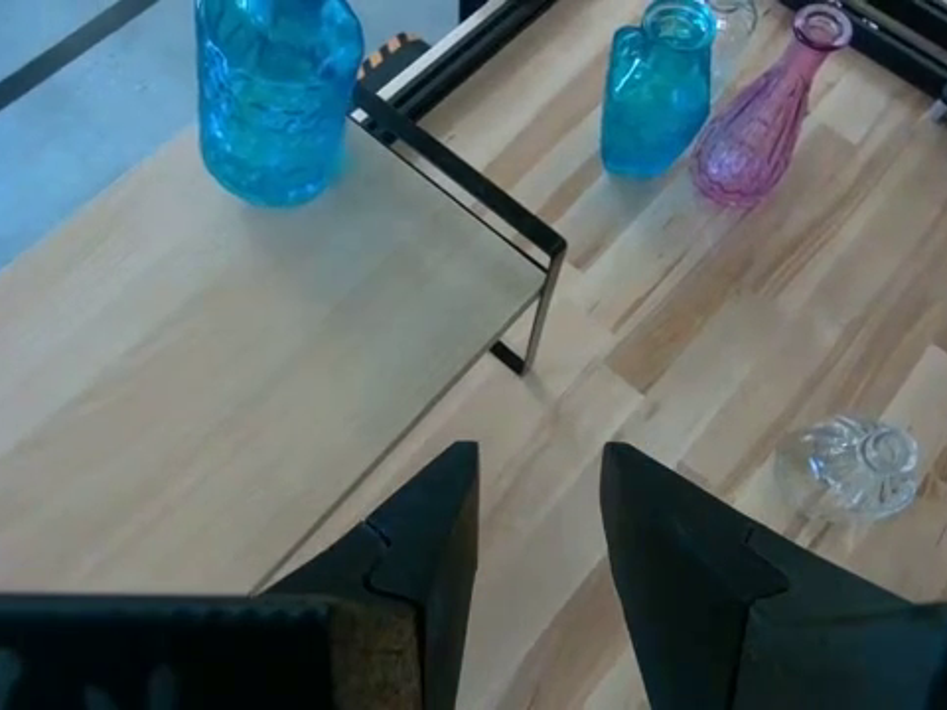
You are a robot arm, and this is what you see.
Query: Suppose the lens is sharp at the distance of the pink vase at x=744, y=150. Is the blue vase at x=279, y=46 blurry from being behind the focus or in front of the focus?
Result: in front of the focus
Query: In this photo, which edge of the blue vase at x=279, y=46 faces toward the pink vase at x=744, y=150: right or left?
Result: right
Query: Suppose the blue vase at x=279, y=46 is pushed on its right side, camera view. Does it slide toward the pink vase at x=744, y=150?
Result: no
Query: Would a student be correct in claiming the camera is closer to the blue vase at x=279, y=46 than to the pink vase at x=744, y=150?
Result: yes
